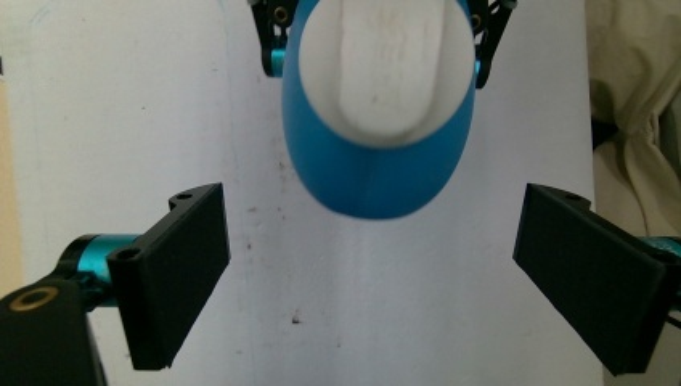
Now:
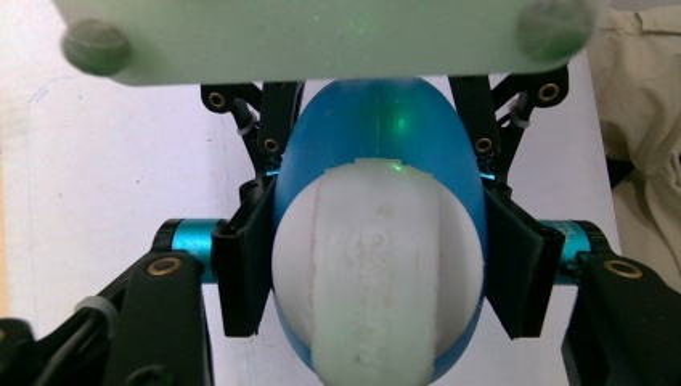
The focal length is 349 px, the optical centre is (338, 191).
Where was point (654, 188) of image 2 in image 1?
[632, 147]
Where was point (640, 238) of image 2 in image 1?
[614, 192]
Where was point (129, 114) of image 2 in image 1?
[134, 40]
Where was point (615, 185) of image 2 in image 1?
[598, 145]
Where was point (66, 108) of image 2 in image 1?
[69, 30]
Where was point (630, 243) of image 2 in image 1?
[605, 196]
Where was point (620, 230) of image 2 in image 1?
[598, 185]
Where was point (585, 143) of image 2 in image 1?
[573, 90]
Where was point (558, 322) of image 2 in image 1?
hidden
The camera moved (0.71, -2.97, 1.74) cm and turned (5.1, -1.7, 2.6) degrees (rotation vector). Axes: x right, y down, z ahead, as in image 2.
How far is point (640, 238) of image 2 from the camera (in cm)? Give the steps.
Match in image 1: (614, 192)
Lens distortion: small
With the camera's turn undone = (614, 192) rotated by (-5.1, 1.7, -2.6) degrees = (632, 210)
Disparity in y = 210 − 238 = -28 px
Pixels from centre = 210 − 191 = 19 px
Depth = (focal length × move down − pixels from centre × move ahead) / disparity = (349 × (-2.97) − 19 × 1.74) / (-28) = (-1036.53 − 33.06) / (-28) = -1069.59 / (-28) = 38.2 cm
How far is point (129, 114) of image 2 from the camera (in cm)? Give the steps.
Match in image 1: (134, 40)
Lens distortion: small
With the camera's turn undone = (134, 40) rotated by (-5.1, 1.7, -2.6) degrees = (148, 86)
Disparity in y = 86 − 114 = -28 px
Pixels from centre = 86 − 191 = -105 px
Depth = (focal length × move down − pixels from centre × move ahead) / disparity = (349 × (-2.97) − (-105) × 1.74) / (-28) = (-1036.53 − (-182.7)) / (-28) = -853.83 / (-28) = 30.5 cm
